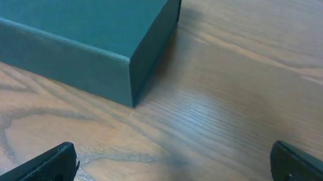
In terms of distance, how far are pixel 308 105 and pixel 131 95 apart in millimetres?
223

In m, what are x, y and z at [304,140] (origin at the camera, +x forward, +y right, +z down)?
(0.223, 0.164, 0.057)

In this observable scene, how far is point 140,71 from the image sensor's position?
215mm

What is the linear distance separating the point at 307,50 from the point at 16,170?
384 mm

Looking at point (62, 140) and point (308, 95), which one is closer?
point (62, 140)

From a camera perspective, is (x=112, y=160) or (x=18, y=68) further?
(x=18, y=68)

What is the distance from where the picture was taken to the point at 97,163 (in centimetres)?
20.0

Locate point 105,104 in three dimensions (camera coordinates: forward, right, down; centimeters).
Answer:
(23.7, -6.5, 1.6)

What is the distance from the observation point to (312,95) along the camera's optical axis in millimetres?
260

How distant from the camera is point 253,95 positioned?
254mm

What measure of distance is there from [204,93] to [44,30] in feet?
0.600

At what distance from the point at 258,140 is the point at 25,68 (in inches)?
11.46

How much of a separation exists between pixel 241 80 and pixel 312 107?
0.309ft

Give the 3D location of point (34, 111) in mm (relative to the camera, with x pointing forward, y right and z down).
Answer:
(228, -140, 23)

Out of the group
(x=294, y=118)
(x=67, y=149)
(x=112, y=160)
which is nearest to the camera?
(x=67, y=149)

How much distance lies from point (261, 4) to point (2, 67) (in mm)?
438

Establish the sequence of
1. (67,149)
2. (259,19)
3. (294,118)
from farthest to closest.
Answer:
(259,19), (294,118), (67,149)

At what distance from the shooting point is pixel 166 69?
27.2 cm

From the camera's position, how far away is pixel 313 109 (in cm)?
24.7

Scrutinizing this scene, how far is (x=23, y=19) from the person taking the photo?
186 millimetres

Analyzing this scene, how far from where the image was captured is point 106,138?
215 mm

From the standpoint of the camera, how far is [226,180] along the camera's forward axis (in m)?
0.196

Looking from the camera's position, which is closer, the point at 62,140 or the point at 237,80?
the point at 62,140
